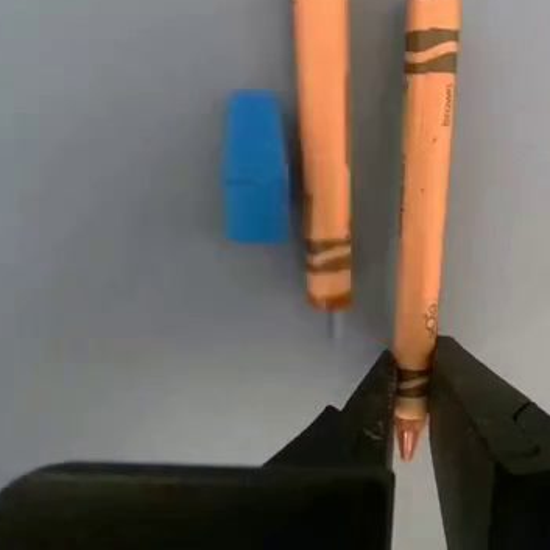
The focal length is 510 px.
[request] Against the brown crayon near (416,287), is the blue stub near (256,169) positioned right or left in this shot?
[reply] left
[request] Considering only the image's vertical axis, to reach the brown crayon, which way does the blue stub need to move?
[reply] down
